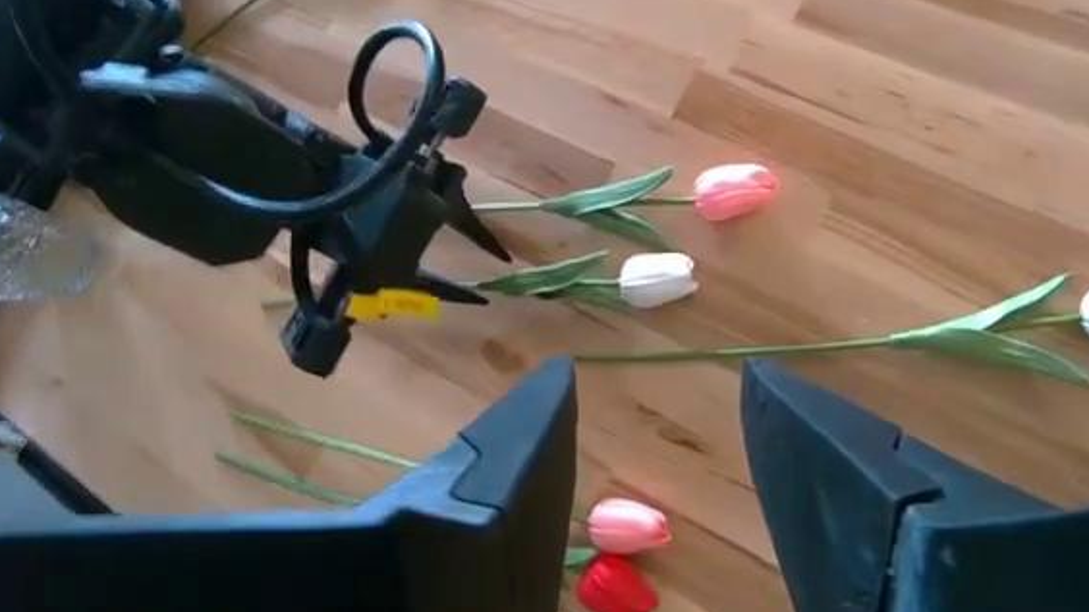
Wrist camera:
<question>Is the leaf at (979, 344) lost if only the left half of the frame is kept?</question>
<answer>yes</answer>
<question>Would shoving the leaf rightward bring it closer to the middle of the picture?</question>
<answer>no</answer>
